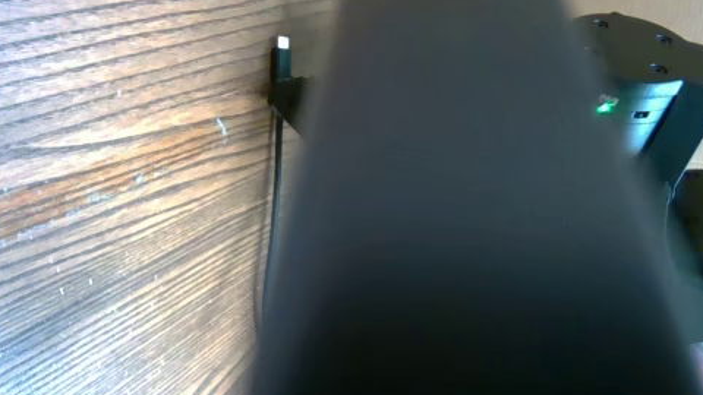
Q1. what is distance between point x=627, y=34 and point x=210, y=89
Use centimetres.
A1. 21 cm.

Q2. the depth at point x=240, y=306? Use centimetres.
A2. 32 cm.

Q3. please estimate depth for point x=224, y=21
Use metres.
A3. 0.27 m.

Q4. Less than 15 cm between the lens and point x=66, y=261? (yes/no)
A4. No.

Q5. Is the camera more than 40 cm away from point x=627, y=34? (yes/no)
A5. No.

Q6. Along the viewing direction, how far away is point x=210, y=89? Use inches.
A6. 11 in.

